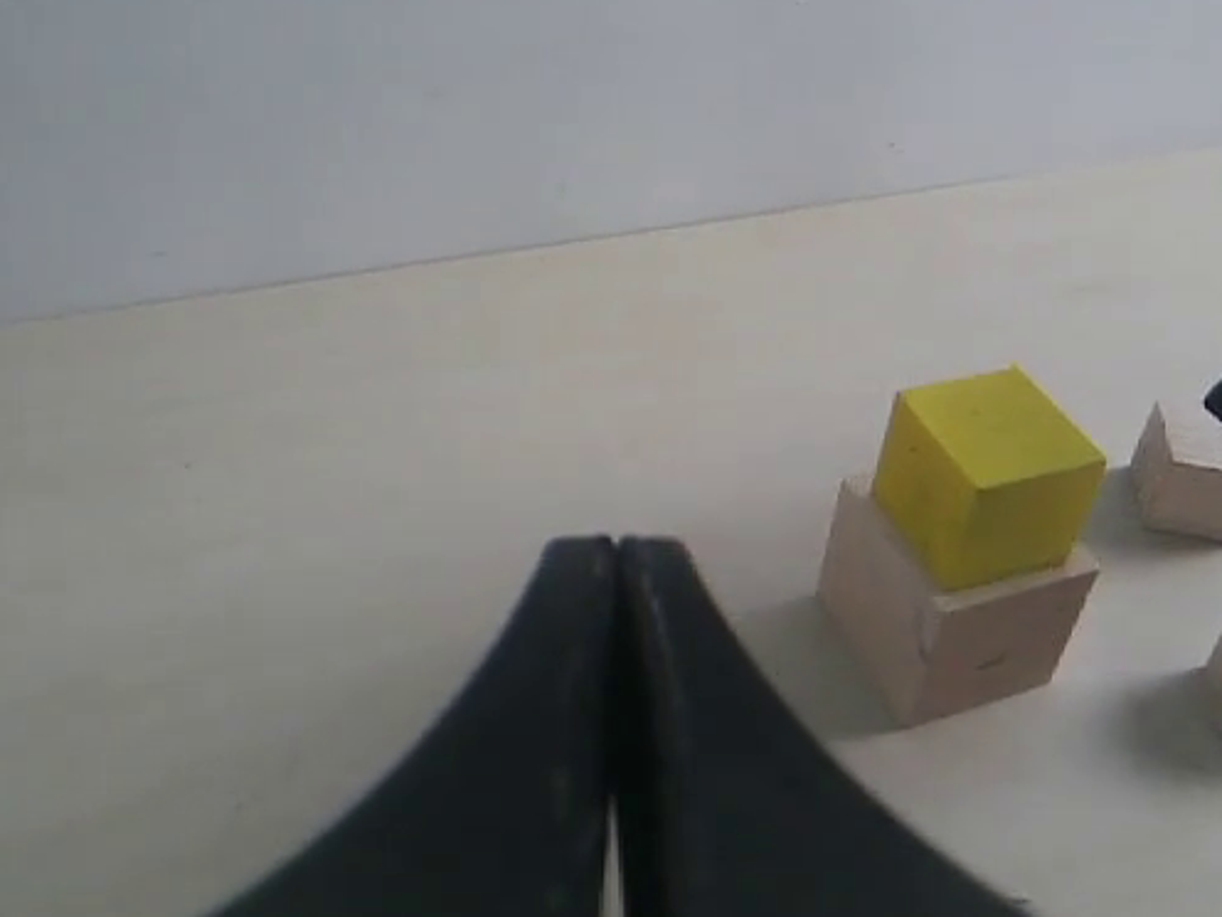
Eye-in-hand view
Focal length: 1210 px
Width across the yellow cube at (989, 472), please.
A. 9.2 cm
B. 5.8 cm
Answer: A
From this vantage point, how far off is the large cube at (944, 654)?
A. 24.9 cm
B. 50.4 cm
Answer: B
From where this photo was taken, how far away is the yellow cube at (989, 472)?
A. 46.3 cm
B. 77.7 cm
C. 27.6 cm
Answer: A
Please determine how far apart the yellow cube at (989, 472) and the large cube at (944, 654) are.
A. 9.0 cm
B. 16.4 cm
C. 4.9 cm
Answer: A
